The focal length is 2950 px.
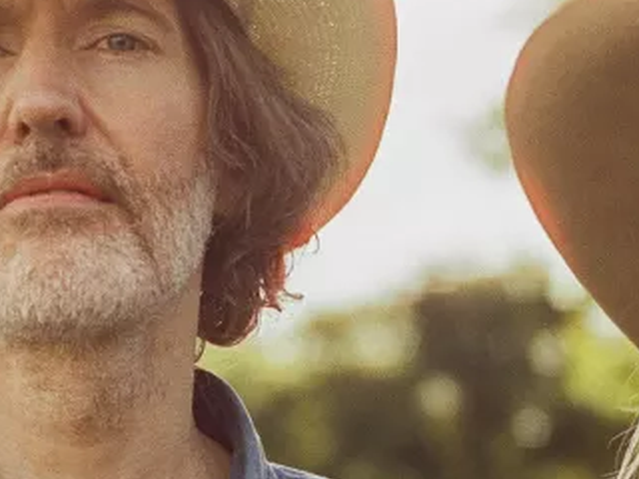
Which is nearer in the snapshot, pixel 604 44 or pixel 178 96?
pixel 604 44

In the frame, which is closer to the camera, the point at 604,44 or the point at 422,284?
the point at 604,44

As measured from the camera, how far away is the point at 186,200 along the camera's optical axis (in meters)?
4.11

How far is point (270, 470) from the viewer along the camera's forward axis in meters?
4.35

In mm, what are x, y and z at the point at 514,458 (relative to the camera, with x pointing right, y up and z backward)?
(2693, -3023, -40733)

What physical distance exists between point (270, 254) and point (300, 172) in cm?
17

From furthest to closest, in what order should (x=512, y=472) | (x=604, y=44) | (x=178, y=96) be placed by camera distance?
(x=512, y=472), (x=178, y=96), (x=604, y=44)

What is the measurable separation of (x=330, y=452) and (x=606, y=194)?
124ft

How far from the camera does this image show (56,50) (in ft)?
13.1

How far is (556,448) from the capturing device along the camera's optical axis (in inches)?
1606

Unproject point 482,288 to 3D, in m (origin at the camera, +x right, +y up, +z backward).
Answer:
(2.26, -0.68, -40.95)

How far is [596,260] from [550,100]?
25cm

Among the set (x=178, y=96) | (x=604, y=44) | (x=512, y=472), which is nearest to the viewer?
(x=604, y=44)

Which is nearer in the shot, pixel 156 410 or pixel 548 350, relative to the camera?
pixel 156 410

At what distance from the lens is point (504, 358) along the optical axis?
1603 inches

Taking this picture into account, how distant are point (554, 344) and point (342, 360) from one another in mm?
3324

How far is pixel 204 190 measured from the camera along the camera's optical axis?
4.20 m

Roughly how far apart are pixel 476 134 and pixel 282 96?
15843 millimetres

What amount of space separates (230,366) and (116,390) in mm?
30035

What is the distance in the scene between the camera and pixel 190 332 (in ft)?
13.8

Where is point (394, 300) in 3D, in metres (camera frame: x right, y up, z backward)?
(1.09, -0.89, -42.88)

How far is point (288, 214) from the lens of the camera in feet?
14.8

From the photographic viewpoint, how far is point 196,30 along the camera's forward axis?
4224 mm
